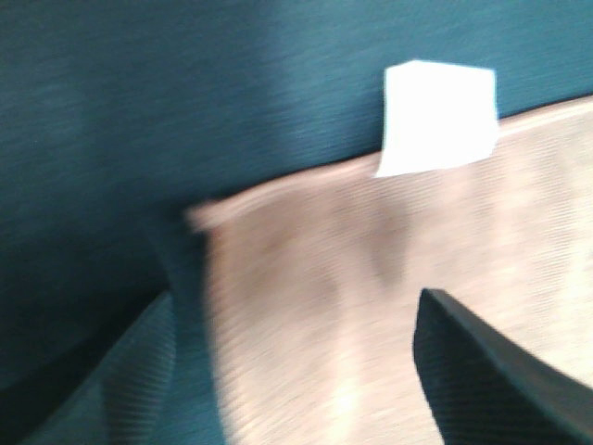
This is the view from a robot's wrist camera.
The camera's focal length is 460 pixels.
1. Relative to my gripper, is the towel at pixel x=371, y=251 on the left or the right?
Right.
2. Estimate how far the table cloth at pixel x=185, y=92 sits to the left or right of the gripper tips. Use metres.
0.026 metres to the left to line up with the table cloth at pixel x=185, y=92.
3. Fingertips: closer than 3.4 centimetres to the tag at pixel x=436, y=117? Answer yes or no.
No.
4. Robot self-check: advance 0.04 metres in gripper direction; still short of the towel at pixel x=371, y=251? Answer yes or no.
No.
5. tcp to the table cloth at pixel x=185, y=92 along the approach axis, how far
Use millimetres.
10 millimetres ahead.
